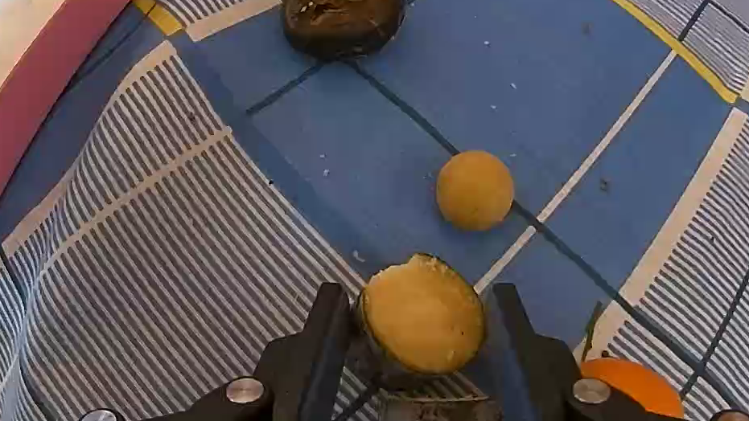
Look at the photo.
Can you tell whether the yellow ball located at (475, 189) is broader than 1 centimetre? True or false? True
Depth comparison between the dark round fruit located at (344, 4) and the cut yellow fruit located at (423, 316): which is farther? The dark round fruit
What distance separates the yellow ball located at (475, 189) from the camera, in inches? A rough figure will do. 6 inches
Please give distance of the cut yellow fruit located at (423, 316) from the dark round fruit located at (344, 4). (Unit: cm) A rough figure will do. 11 centimetres
